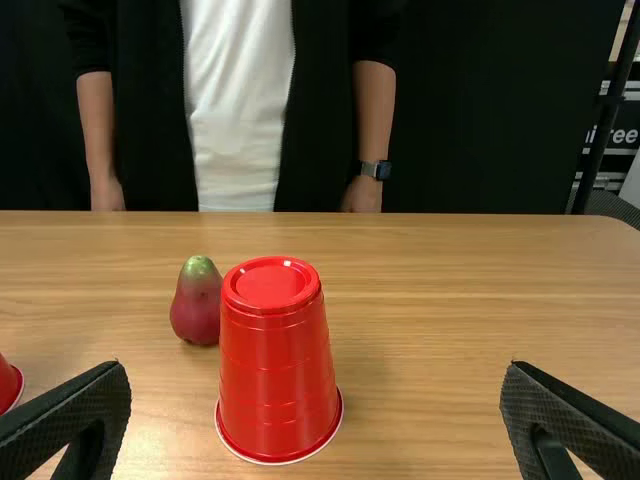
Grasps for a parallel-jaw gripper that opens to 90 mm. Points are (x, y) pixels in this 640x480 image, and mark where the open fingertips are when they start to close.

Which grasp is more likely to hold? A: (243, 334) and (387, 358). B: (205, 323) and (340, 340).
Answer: B

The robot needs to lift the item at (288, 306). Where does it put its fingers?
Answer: [[202, 334], [343, 321]]

